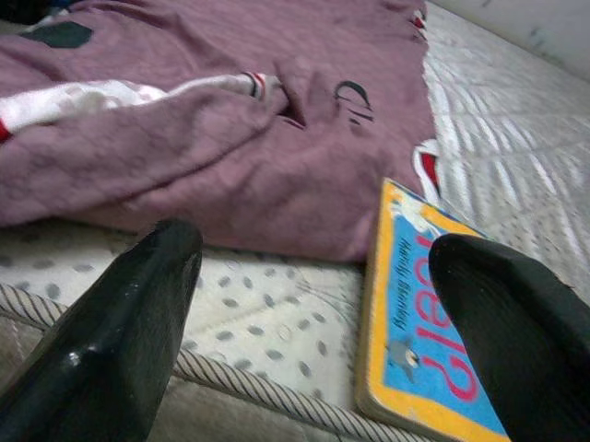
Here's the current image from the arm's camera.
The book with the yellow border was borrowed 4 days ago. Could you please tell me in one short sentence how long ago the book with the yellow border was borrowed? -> The book was borrowed 4 days ago.
Depth to the book seen at (433, 349), please. I need it in millimeters. Reply in plain English. -> Looks like 219 mm.
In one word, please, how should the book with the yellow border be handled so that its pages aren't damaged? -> Gently
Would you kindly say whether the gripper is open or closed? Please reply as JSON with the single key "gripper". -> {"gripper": "open"}
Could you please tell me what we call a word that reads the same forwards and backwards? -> A palindrome
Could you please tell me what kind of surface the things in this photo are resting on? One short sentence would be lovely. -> They are resting on what looks like a pale mattress with a patterned cover.
How far away does the surface at (17, 268) sit from the point where this was shot in millimeters? Reply in plain English. -> Close to 180 mm.
